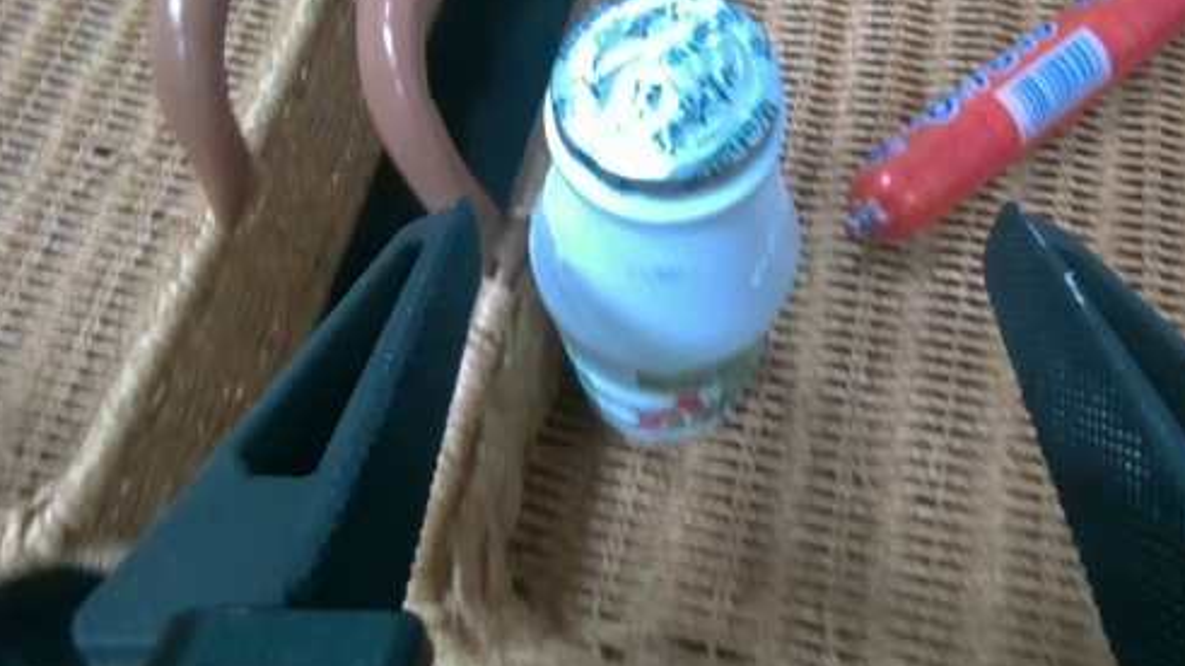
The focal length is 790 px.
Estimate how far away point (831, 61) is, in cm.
27.9
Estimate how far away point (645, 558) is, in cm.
22.1
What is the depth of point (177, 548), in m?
0.072
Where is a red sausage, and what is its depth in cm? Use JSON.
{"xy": [1041, 71], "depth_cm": 24.1}
